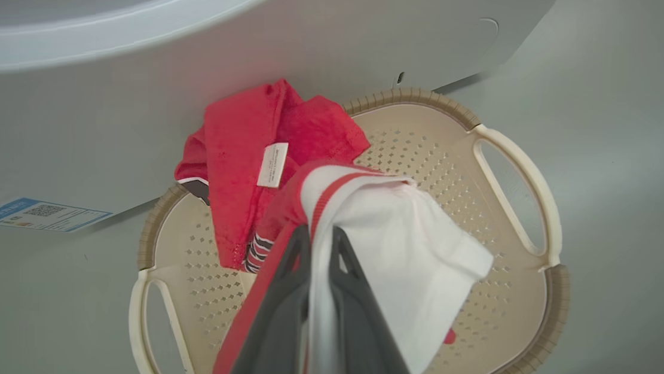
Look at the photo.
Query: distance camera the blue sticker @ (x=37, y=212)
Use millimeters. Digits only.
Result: 257
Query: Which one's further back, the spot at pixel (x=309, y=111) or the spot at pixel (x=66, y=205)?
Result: spot at pixel (x=66, y=205)
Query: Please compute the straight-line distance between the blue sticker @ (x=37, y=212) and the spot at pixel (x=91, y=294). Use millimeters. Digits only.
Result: 132
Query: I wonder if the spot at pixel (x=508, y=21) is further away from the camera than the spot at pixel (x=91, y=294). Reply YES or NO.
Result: NO
